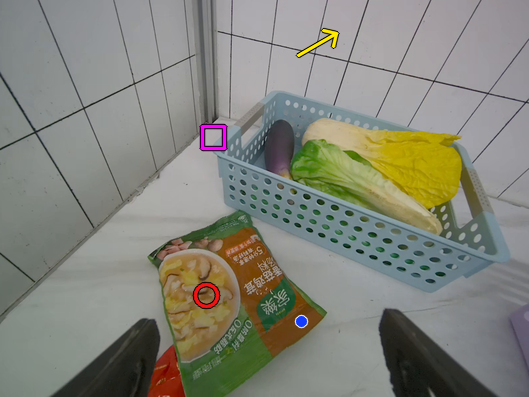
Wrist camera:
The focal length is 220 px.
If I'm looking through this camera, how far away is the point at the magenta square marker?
43.1 centimetres
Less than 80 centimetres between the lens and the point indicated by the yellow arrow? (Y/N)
Y
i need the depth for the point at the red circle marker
19.5 centimetres
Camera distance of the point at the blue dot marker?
19.9 centimetres
